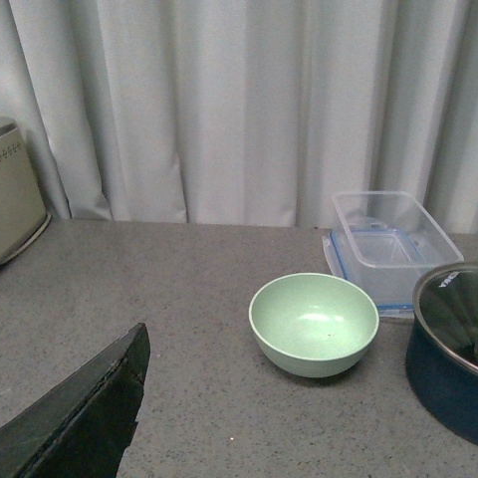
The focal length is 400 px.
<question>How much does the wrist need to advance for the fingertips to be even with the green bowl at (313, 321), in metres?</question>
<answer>The green bowl at (313, 321) is 0.289 metres ahead.</answer>
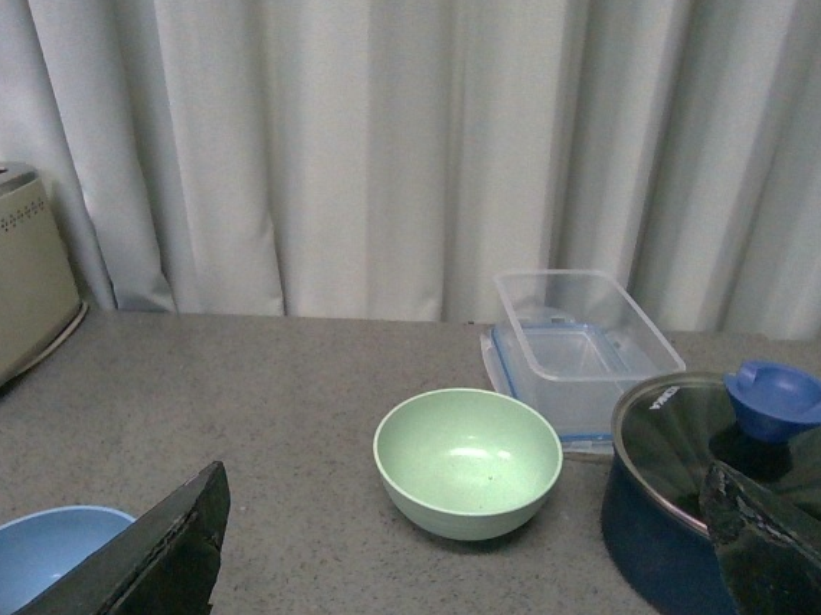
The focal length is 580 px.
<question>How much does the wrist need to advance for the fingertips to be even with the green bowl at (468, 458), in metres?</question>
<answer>The green bowl at (468, 458) is 0.288 metres ahead.</answer>
